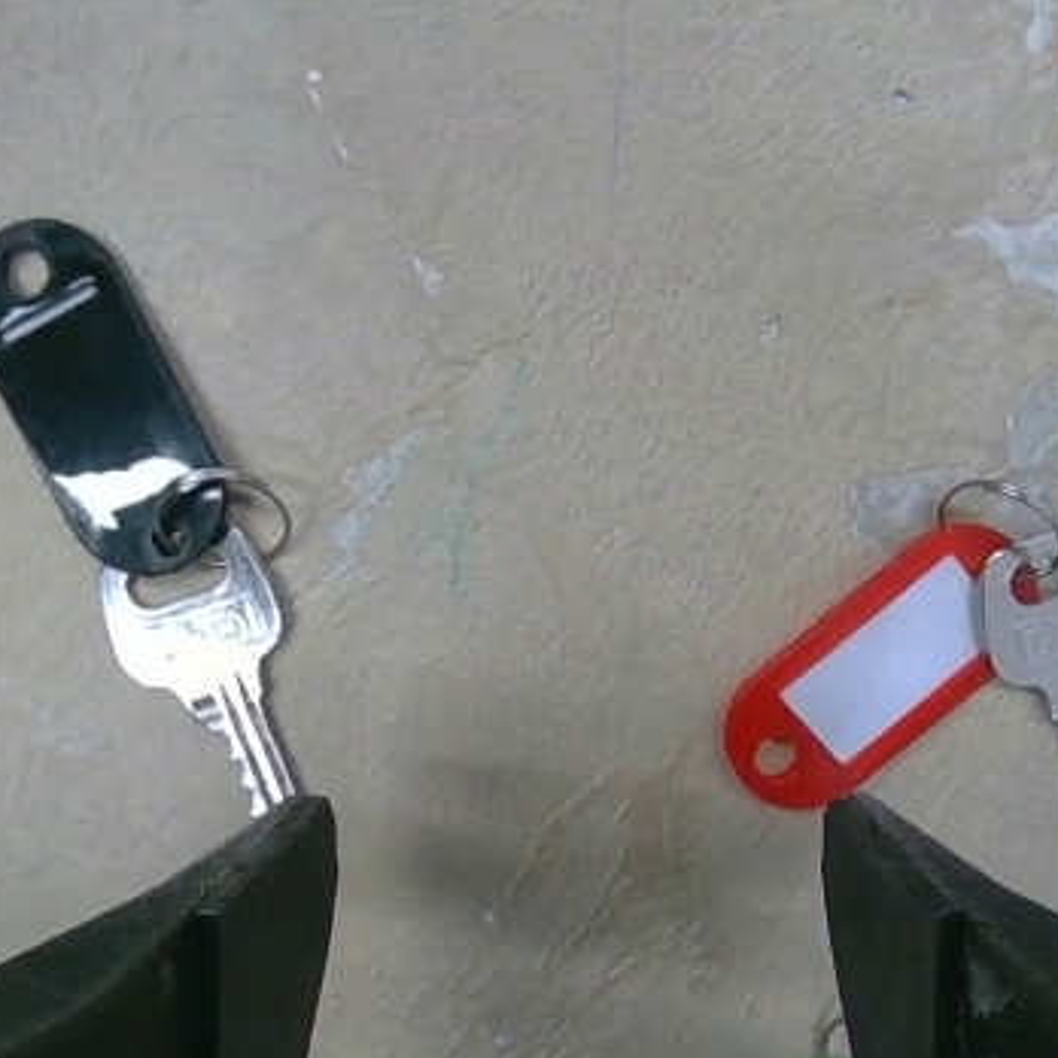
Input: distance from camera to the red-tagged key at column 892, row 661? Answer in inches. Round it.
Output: 6 in
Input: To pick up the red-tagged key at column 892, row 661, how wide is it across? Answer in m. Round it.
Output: 0.02 m
